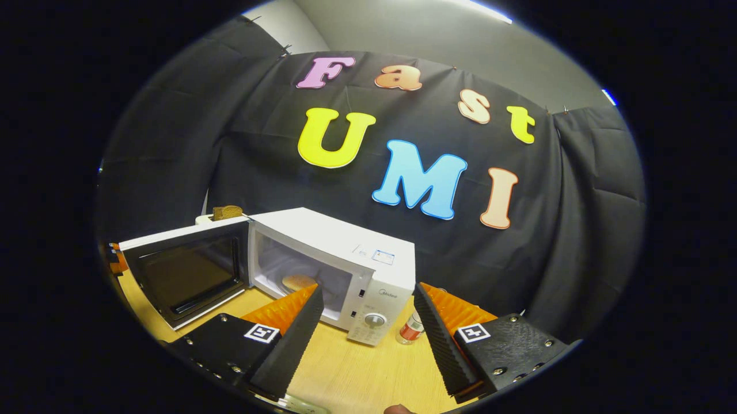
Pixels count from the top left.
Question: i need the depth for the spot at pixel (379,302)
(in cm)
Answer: 29.9 cm

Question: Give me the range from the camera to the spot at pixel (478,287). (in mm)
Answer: 676 mm

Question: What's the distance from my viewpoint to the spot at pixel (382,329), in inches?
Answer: 12.1 in

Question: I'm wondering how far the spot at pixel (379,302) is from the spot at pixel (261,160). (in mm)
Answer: 905 mm

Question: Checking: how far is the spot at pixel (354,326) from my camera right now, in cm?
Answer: 32.2 cm

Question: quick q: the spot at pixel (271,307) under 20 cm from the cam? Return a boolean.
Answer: true

